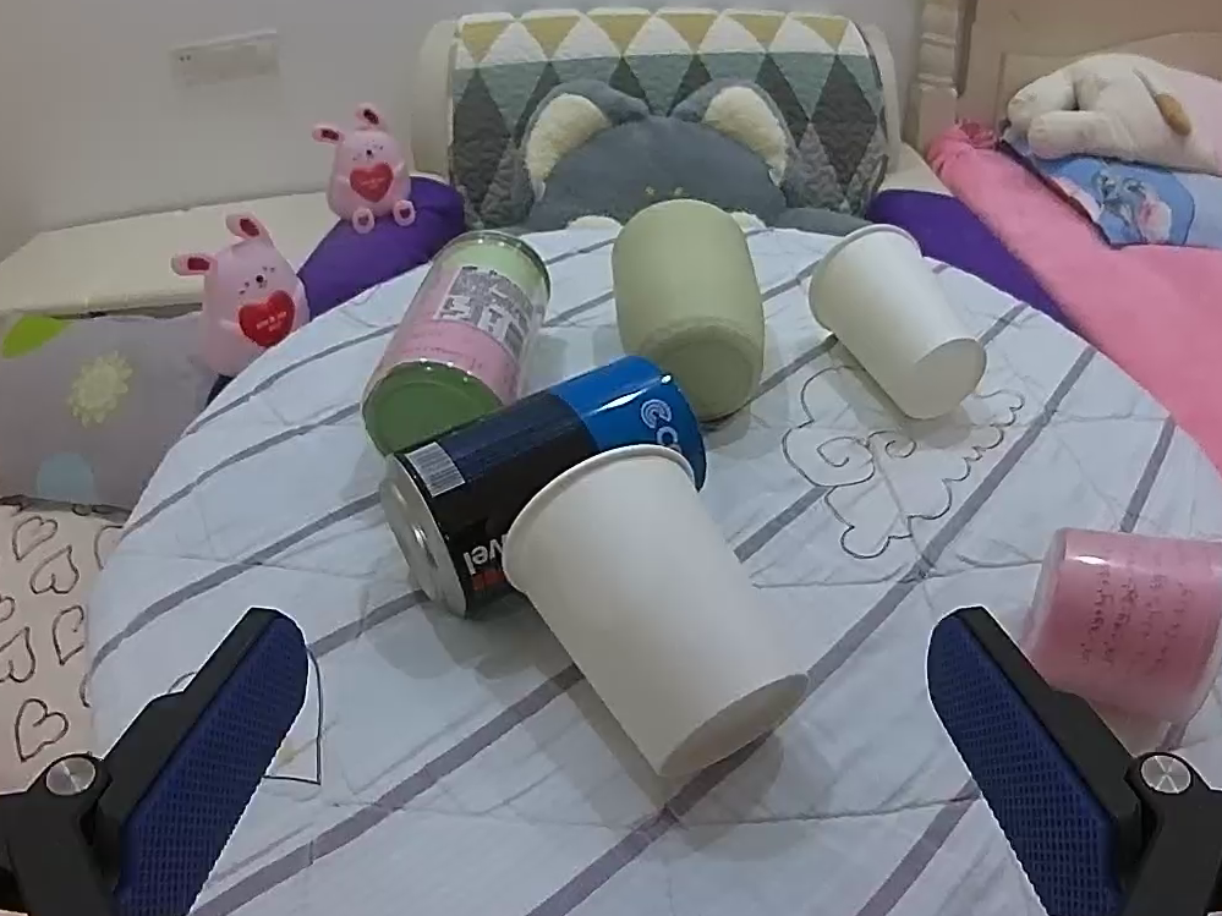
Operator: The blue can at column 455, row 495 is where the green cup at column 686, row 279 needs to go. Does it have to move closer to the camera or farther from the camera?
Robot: closer
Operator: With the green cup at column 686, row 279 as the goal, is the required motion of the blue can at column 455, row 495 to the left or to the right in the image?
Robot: right
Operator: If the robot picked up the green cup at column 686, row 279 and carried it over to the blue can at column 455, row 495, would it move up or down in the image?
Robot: down
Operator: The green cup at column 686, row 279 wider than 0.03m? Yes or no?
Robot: yes
